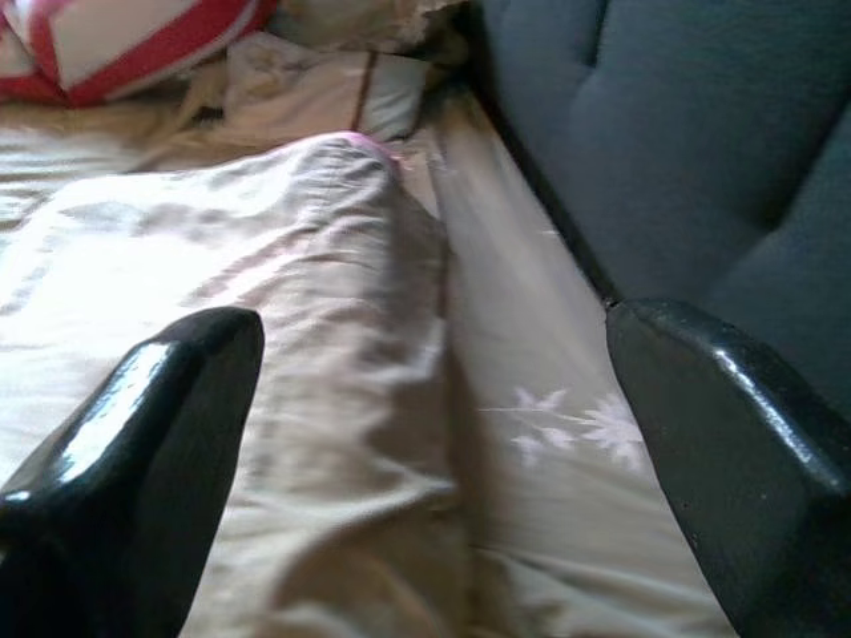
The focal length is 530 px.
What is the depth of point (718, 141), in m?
0.315
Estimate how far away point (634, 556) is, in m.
0.348
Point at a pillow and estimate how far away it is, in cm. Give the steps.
Pixel: (367, 25)
Edges: (271, 26), (439, 26)
Apparent size = 439 - 271 = 168 px
Actual size ≈ 24.1 cm
Distance = focal length × actual size / apparent size = 530 × 24.1 / 168 = 76.0 cm
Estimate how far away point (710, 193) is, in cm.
32.9
